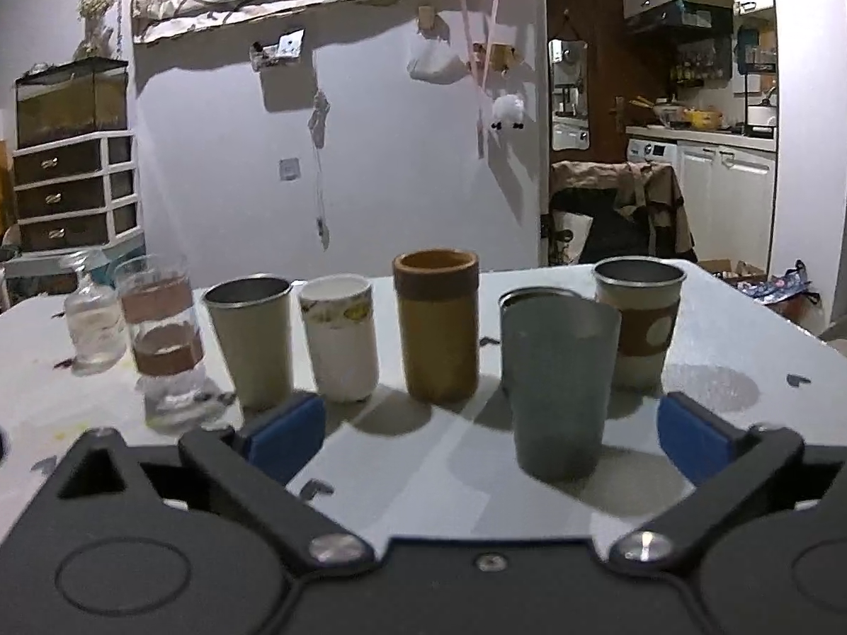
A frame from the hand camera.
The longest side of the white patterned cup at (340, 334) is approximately eleven centimetres.
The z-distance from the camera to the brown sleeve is forty-two centimetres.
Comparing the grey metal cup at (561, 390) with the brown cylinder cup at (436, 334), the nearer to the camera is the grey metal cup.
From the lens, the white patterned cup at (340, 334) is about forty-one centimetres away.
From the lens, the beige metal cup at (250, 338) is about forty centimetres away.
